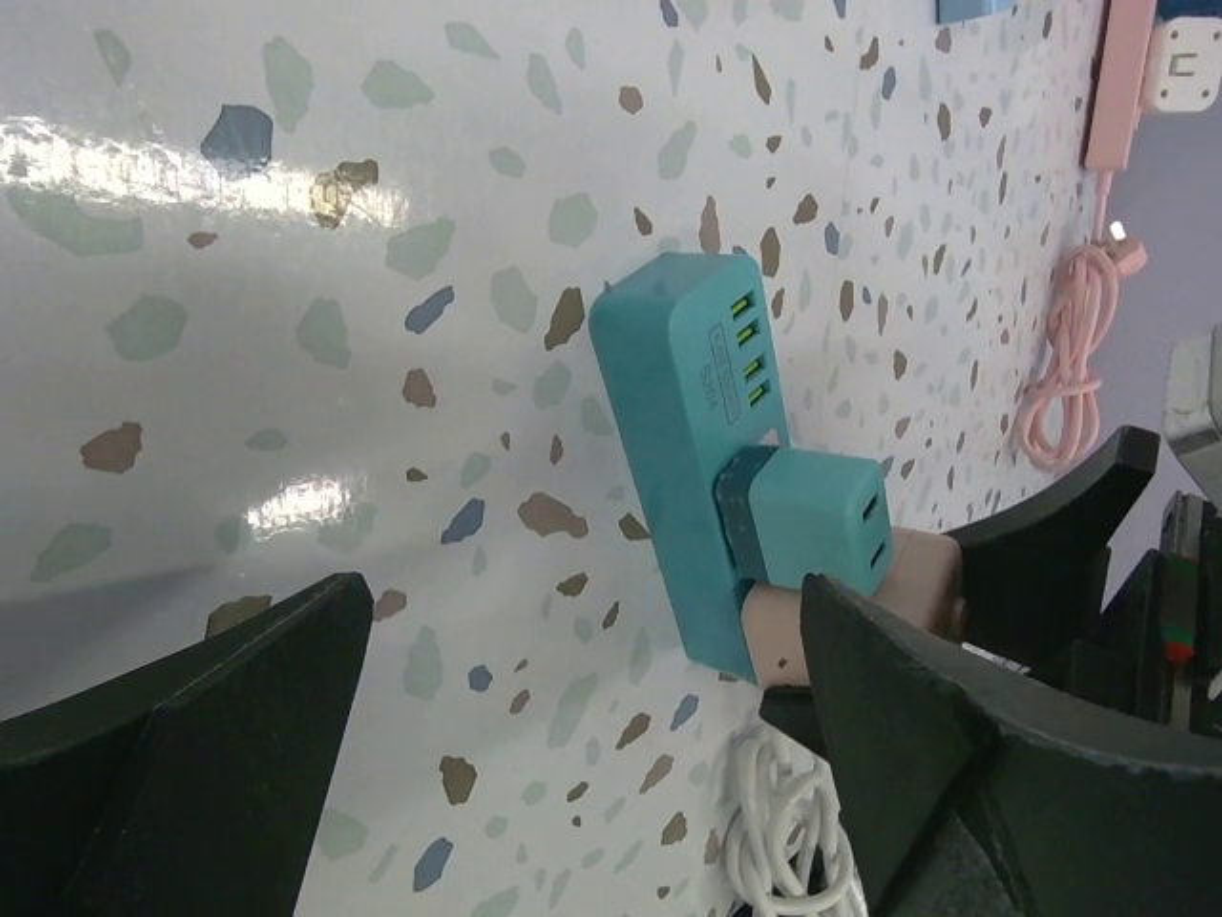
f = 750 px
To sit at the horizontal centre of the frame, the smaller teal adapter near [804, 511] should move left.
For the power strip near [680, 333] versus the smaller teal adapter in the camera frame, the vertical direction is up.
